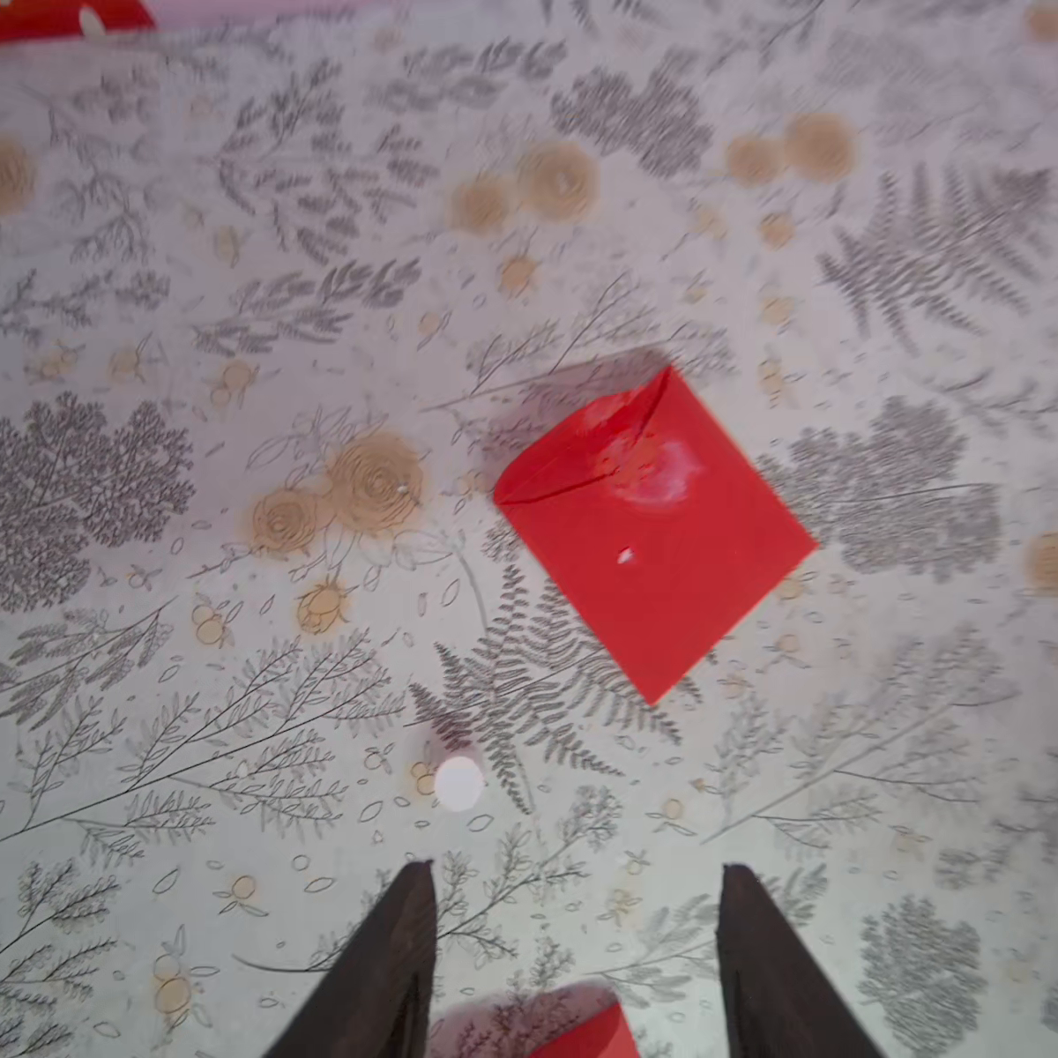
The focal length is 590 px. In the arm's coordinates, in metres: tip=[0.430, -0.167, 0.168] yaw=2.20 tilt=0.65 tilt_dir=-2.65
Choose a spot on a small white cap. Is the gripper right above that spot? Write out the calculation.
Small white cap: at (458, 780)
Spot straight below the gripper: (558, 748)
Error right in the image ≈ -0.039 m
Error up in the image ≈ -0.010 m
Image right, in the arm's axes = (cos(yaw), sin(yaw)) = (cos(2.20), sin(2.20)) = (-0.589, 0.808)
Image up, in the arm's axes = (-sin(yaw), cos(yaw)) = (-0.808, -0.589)
Move = error right × image right + error up × image up = -0.039 × (-0.589, 0.808) + (-0.010) × (-0.808, -0.589) = (0.031, -0.026) m
Target = tip + move = (0.430, -0.167) + (0.031, -0.026) = (0.461, -0.193) m
Length of the move = √(0.031² + (-0.026)²) = 0.040 m
Lined up (within 0.02 m)? 0.040 ≥ 0.02, so no
